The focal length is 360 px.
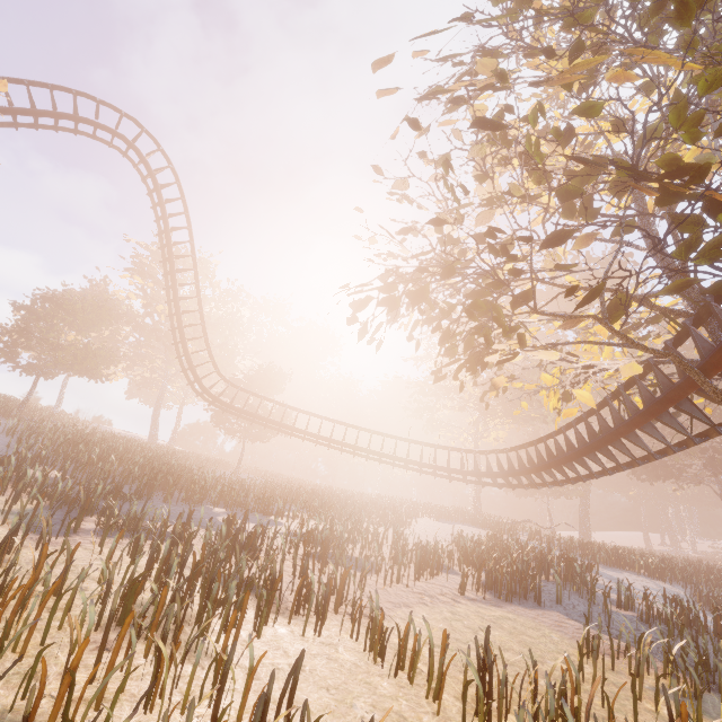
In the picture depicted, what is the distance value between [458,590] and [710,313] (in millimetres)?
10311

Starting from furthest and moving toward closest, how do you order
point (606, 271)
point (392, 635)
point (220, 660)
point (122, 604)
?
1. point (392, 635)
2. point (122, 604)
3. point (606, 271)
4. point (220, 660)

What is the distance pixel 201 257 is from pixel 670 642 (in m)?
55.0

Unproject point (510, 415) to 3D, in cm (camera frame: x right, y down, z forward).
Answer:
(1562, 572, 3772)

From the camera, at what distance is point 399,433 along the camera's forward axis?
7944 cm

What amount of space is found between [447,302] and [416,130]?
175 inches

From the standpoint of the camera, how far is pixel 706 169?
4.30m

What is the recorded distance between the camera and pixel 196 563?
8.17 meters

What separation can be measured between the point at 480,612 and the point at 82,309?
37.9 meters

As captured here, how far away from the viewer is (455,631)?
886 centimetres

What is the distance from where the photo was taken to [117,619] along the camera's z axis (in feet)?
20.1

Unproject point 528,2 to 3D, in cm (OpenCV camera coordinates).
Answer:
(397, -849, 855)

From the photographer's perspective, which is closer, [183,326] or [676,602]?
[676,602]

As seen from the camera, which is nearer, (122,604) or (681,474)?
(122,604)

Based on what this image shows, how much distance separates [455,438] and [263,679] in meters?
43.3

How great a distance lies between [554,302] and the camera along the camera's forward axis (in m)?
55.2

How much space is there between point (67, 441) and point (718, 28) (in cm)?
3110

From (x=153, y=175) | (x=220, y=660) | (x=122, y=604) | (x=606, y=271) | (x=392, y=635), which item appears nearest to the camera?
(x=220, y=660)

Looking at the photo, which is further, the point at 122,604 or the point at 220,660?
the point at 122,604

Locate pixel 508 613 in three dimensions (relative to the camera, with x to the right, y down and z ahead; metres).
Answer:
(4.38, 7.51, 10.75)

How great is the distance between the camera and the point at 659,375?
30.6 feet

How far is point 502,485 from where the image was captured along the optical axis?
70.1 ft

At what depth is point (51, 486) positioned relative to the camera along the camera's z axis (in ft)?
44.9
